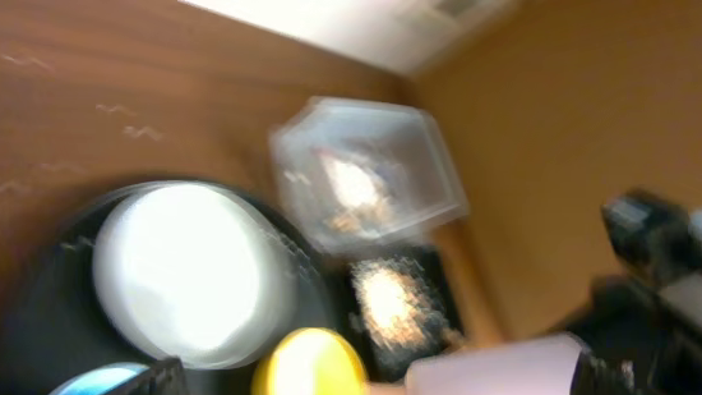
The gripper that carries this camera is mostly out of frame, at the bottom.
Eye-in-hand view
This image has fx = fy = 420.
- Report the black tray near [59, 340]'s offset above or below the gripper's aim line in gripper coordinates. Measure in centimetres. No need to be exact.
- 14cm down
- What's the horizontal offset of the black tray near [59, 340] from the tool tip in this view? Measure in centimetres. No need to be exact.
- 25cm left
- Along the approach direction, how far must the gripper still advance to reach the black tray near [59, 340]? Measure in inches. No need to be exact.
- 7in
